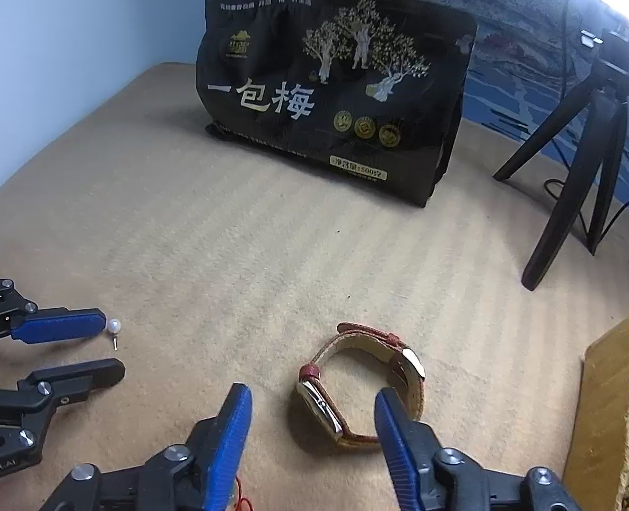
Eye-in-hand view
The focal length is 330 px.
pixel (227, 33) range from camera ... 23.8 cm
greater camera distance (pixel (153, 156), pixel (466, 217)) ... pixel (153, 156)
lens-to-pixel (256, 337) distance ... 16.9 cm
